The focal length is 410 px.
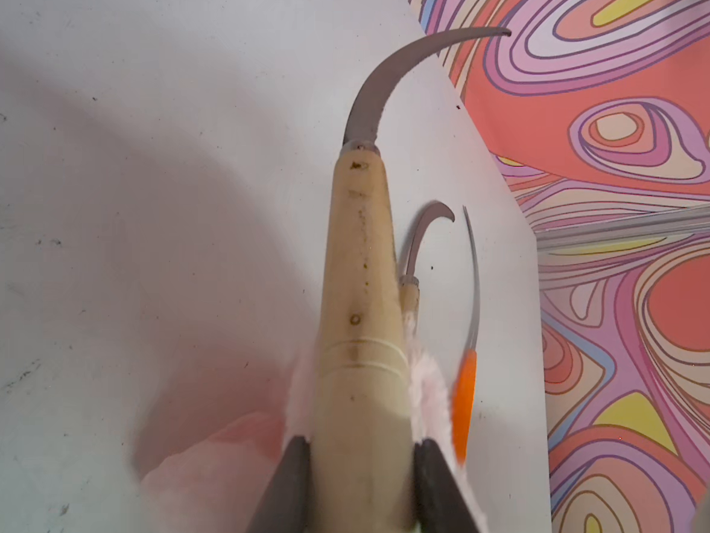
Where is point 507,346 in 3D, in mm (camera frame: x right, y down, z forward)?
(221, 105, 598)

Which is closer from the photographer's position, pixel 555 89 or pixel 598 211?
pixel 555 89

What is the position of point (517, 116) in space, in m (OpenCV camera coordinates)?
(0.257, -0.224, 0.624)

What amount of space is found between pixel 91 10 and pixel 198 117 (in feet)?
0.195

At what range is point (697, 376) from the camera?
26.42 inches

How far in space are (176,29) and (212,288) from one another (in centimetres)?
12.6

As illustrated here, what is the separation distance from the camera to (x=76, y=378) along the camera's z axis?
0.156 metres

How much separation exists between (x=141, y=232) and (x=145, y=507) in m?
0.106

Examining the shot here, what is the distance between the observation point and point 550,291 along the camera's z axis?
2.833ft

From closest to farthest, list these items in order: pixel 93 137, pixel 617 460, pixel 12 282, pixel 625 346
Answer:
1. pixel 12 282
2. pixel 93 137
3. pixel 617 460
4. pixel 625 346

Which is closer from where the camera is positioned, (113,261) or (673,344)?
(113,261)

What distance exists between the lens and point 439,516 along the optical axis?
74 millimetres

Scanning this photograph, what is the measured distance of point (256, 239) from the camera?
23.2 cm

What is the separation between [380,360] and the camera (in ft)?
0.341

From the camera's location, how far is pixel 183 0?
0.672 ft

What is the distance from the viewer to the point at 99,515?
6.27 inches

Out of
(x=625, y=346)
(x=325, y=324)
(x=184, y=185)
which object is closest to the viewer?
(x=325, y=324)

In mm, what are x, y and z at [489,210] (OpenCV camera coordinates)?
(204, -82, 611)

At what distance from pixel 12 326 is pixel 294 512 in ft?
0.418

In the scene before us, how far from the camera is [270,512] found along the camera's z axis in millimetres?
75

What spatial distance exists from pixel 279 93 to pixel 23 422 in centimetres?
20.5

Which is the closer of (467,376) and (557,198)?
(467,376)

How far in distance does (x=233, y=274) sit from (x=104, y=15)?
126mm
